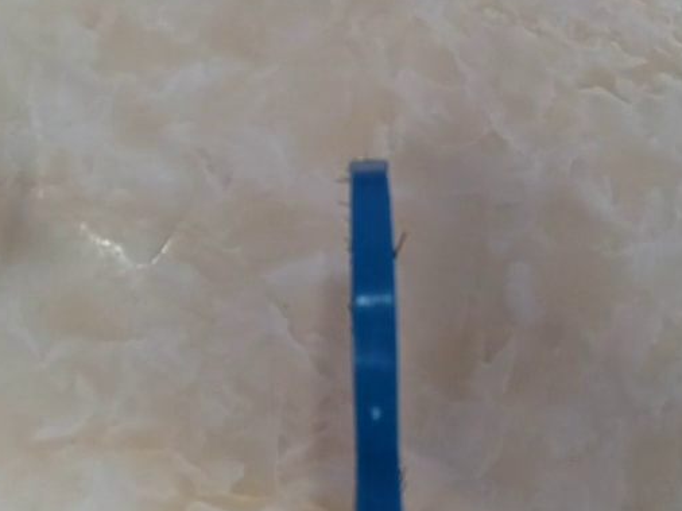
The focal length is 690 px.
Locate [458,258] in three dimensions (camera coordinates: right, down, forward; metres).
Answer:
(0.045, 0.001, 0.258)

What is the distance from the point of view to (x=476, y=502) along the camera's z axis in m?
0.240

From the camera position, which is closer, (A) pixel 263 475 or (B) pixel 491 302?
(A) pixel 263 475

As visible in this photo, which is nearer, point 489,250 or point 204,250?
point 204,250

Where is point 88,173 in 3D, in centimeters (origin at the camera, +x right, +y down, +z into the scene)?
(-8.9, -2.9, 23.3)

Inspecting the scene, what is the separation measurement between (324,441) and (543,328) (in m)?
0.096

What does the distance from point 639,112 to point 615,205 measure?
50 millimetres

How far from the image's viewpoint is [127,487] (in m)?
0.215

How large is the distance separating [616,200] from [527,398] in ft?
0.313

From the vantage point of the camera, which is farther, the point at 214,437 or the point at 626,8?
the point at 626,8

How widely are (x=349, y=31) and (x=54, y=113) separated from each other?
0.118 meters

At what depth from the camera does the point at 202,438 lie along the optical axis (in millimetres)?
224

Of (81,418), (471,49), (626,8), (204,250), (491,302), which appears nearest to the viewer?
(81,418)

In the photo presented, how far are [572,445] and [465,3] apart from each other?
18.9 cm

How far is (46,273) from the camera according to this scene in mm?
223

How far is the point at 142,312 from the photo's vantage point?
0.747ft

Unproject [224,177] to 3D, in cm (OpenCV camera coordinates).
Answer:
(-4.2, -2.8, 24.4)

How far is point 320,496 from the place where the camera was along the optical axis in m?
0.228

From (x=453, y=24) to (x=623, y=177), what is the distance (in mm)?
99

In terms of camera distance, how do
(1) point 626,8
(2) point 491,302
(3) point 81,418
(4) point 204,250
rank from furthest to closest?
(1) point 626,8, (2) point 491,302, (4) point 204,250, (3) point 81,418

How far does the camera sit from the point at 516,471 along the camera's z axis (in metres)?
0.246

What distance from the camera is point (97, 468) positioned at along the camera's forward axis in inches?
8.42

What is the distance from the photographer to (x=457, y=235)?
260 mm
